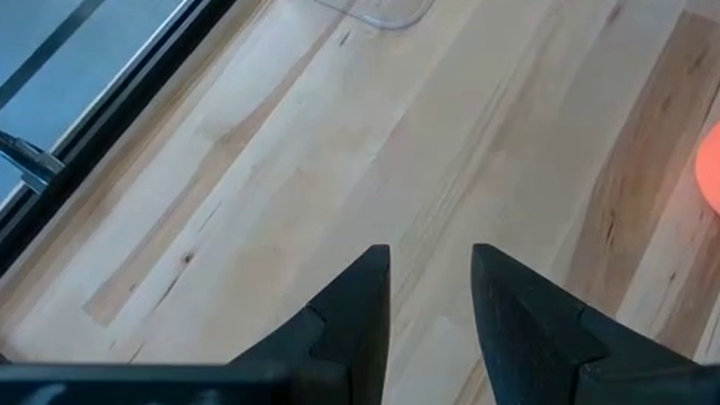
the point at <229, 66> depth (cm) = 38.1
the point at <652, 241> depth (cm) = 27.8
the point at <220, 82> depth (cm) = 37.7
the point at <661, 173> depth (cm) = 29.1
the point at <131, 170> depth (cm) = 36.3
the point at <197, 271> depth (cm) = 32.7
